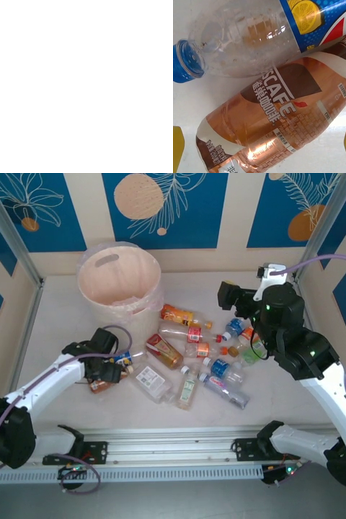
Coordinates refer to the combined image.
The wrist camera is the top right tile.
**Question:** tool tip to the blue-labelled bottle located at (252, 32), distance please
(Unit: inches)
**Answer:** 2.3 in

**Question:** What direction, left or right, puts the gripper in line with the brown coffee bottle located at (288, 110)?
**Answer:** right

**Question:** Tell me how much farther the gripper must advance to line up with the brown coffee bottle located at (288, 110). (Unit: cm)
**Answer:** 1.7 cm

